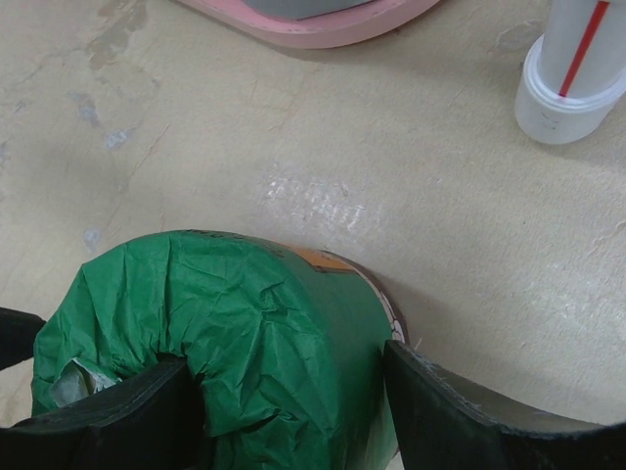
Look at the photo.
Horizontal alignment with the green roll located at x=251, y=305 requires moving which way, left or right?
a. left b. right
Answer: a
